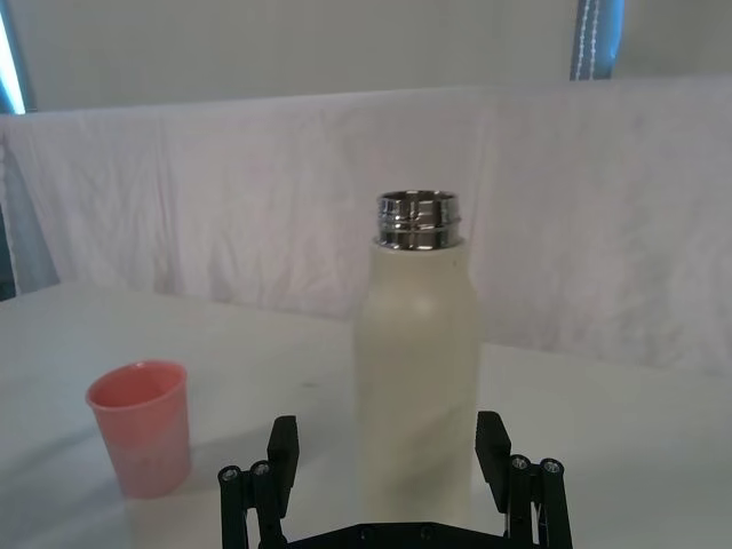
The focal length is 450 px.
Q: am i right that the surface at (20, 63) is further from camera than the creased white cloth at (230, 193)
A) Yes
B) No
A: A
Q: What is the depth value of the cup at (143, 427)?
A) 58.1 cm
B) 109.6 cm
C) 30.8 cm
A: C
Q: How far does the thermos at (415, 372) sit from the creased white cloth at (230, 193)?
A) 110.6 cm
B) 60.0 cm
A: B
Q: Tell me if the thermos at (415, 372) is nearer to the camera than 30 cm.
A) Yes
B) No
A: A
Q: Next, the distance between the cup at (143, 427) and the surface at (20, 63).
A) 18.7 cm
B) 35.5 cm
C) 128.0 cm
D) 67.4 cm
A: C
